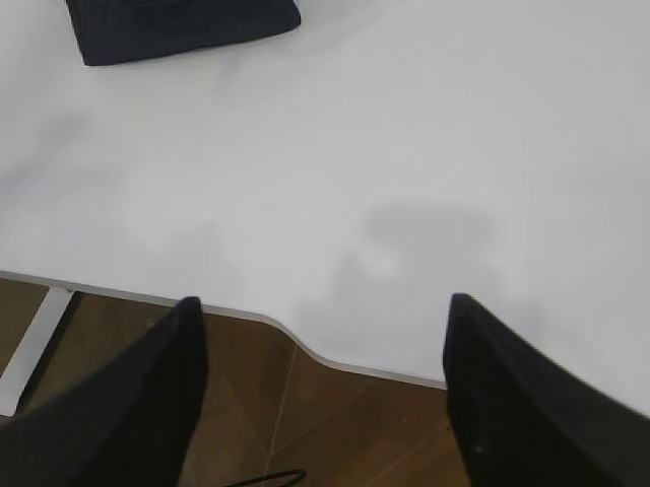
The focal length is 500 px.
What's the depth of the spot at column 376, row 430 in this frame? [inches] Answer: About 39.0 in.
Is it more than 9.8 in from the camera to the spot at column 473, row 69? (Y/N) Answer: Y.
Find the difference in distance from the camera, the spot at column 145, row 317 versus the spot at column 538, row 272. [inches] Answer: About 30.7 in.
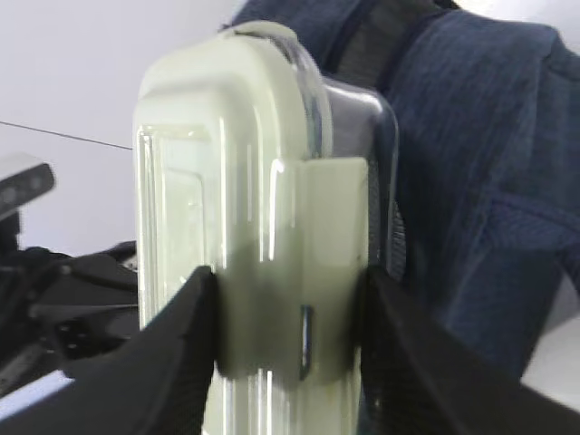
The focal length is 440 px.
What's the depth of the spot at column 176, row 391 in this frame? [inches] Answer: About 2.8 in.
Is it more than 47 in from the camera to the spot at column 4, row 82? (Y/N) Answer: N.
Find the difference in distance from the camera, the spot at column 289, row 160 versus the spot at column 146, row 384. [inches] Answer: About 0.9 in.
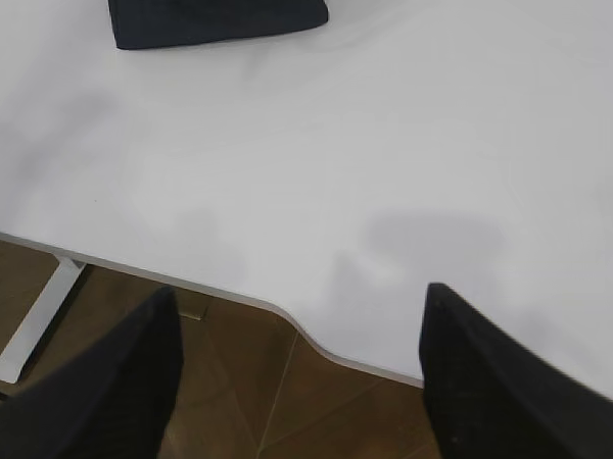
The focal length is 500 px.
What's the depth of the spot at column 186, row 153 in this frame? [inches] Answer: About 18.1 in.
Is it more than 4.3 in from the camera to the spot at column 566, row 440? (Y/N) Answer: N.
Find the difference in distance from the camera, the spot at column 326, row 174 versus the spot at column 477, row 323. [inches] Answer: About 13.4 in.
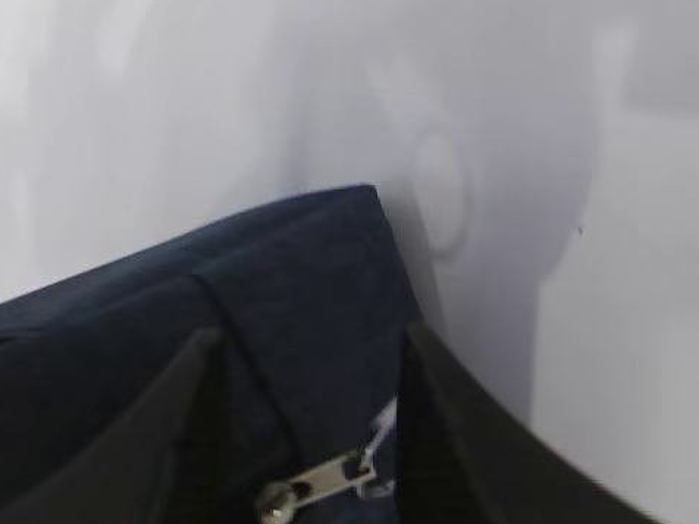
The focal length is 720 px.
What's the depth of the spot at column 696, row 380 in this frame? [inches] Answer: About 6.9 in.
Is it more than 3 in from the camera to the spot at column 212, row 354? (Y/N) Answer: Y.
